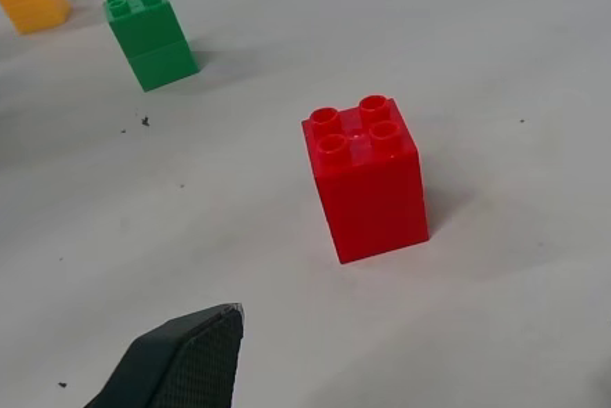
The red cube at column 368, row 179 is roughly 0.030 meters across.
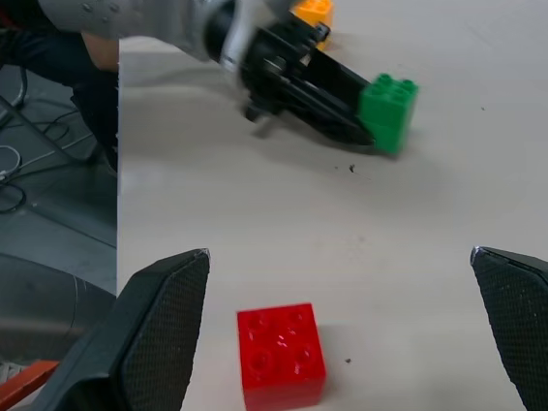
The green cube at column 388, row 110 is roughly 0.036 meters across.
